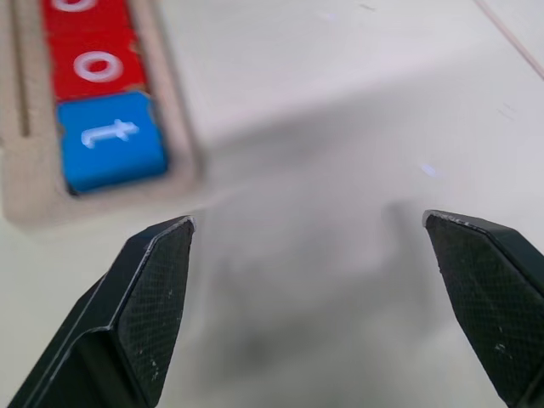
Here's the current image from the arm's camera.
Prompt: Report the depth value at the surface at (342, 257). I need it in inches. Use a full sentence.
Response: Seen from the camera, the surface at (342, 257) lies at a depth of 4.5 inches.

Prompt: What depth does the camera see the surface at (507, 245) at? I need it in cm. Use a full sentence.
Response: The surface at (507, 245) appears at a camera distance of 7.0 centimeters.

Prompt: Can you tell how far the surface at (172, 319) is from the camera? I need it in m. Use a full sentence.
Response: The surface at (172, 319) is at a depth of 0.081 meters.

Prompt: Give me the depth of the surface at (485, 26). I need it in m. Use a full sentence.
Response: The surface at (485, 26) lies at roughly 0.170 meters from the camera.

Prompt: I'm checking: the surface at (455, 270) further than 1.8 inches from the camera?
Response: yep

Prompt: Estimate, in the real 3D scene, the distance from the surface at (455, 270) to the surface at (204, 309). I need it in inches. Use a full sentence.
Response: As the crow flies, the surface at (455, 270) to the surface at (204, 309) is 2.8 inches.

